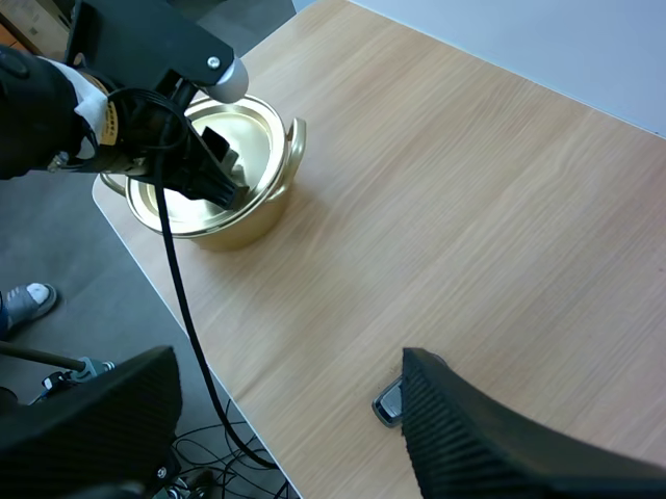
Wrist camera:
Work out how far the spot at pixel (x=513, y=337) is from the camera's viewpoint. 0.324 metres
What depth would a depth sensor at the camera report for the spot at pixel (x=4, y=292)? 1.510 metres
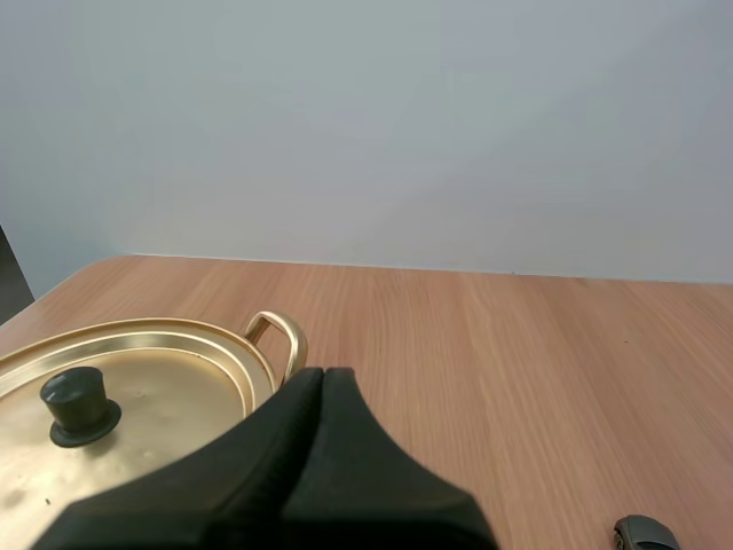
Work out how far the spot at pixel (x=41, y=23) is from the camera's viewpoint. 0.402 metres
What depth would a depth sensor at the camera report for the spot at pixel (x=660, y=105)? 0.403 metres
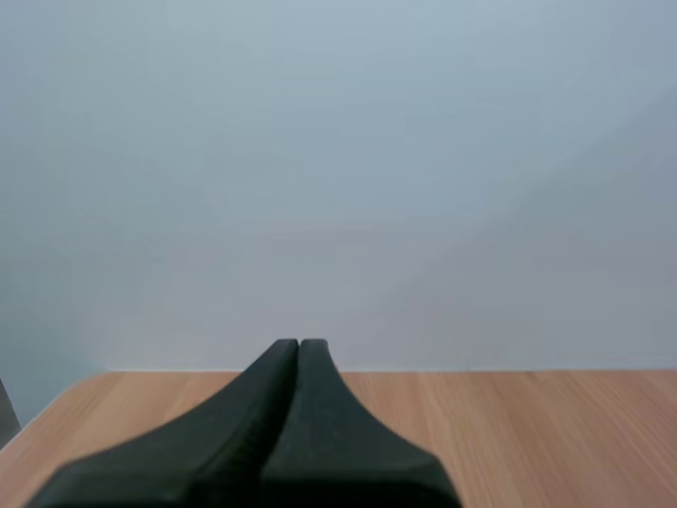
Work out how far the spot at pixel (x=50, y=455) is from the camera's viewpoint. 0.383 metres
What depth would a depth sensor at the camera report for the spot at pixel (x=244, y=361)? 0.502 metres
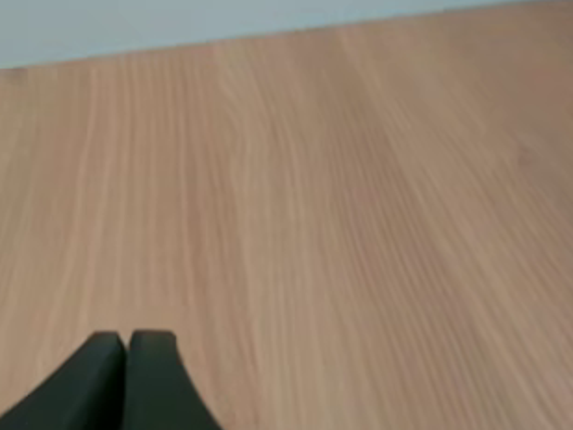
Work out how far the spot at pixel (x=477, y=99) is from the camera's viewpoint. 0.403 metres
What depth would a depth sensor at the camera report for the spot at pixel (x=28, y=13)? 0.440 metres
